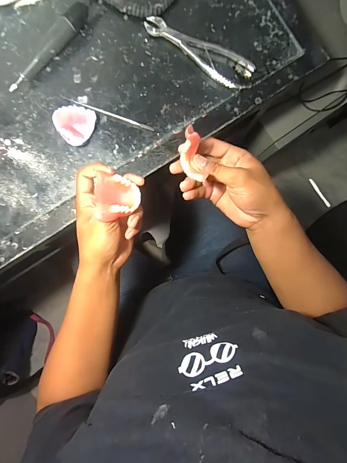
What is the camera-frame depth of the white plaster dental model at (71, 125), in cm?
40.1
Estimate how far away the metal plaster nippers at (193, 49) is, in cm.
42.3
